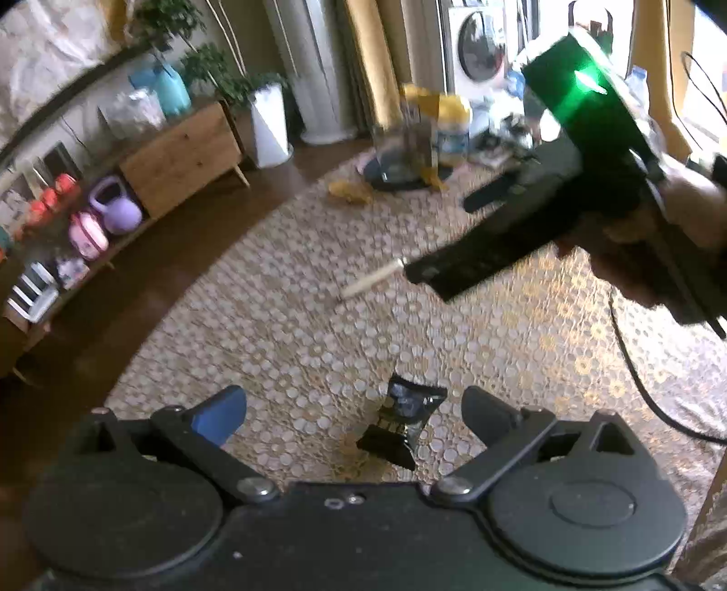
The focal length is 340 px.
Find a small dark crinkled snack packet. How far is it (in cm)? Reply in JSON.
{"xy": [400, 425], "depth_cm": 25.3}
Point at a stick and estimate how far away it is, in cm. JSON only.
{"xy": [373, 277], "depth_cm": 38.0}
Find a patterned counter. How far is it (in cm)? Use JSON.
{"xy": [296, 327], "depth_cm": 36.4}
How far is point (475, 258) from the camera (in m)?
0.134
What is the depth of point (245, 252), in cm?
45.5
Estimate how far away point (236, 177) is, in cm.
156.7
